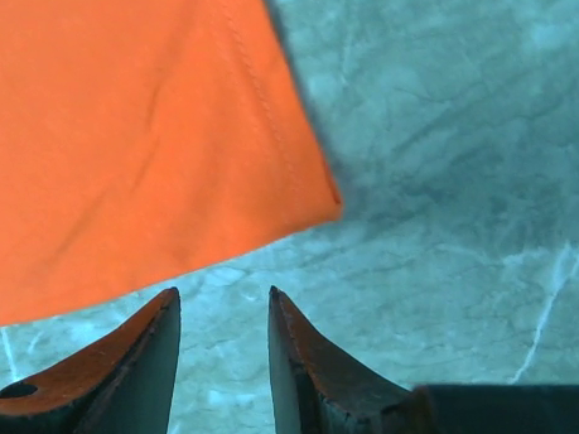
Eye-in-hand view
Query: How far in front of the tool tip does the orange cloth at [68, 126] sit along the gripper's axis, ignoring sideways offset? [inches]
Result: 2.8
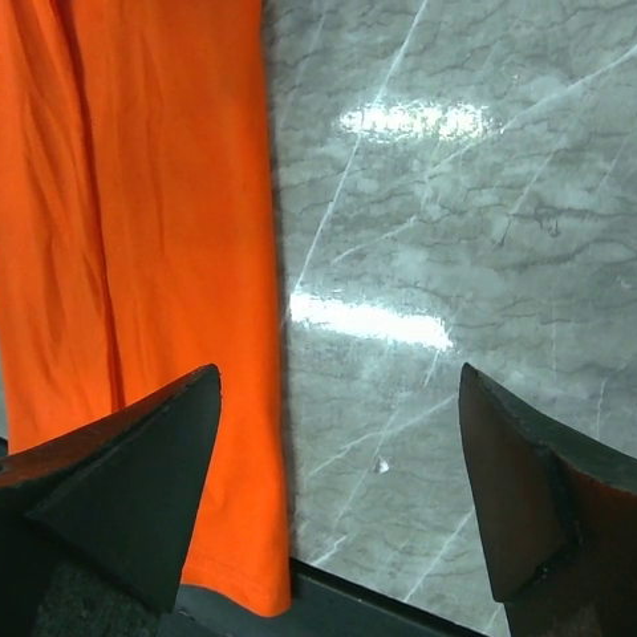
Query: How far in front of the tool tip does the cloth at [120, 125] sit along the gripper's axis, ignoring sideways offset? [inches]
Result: 6.8
